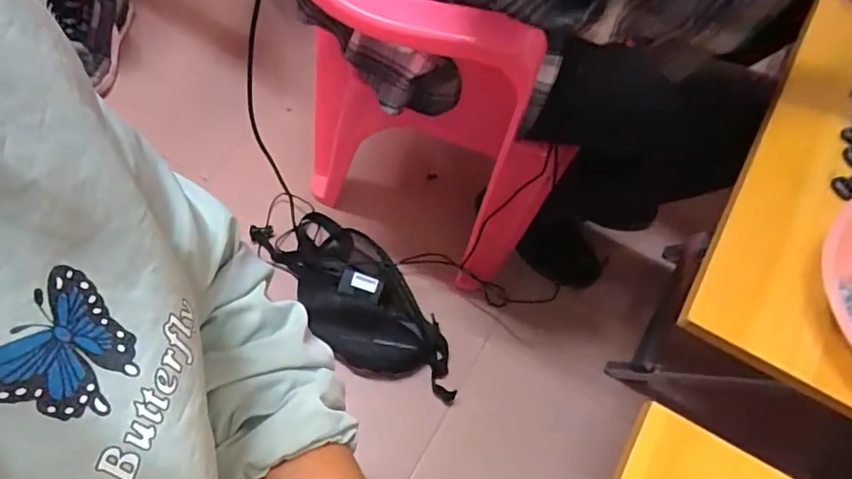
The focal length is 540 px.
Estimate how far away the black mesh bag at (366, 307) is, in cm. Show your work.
Opposite edges: (310, 210), (446, 405)
Actual size ≈ 40.3 cm
Apparent size = √((446 − 310)² + (405 − 210)²) = 238 px
Distance from the camera = focal length × actual size / apparent size = 540 × 40.3 / 238 = 91.4 cm
